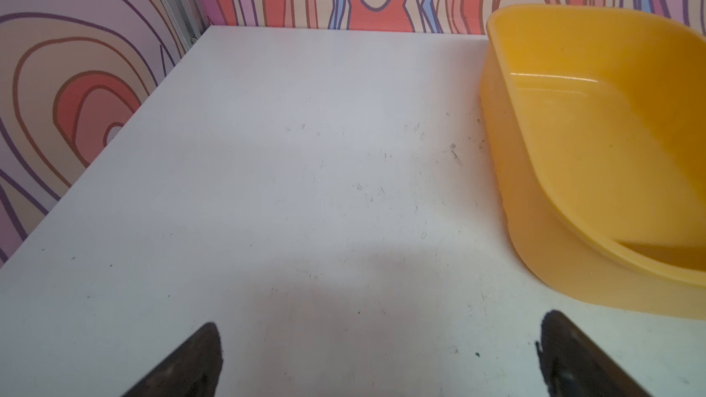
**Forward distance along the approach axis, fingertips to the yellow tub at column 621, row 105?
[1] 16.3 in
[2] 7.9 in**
2

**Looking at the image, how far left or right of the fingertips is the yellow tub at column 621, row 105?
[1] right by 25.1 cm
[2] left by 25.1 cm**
1

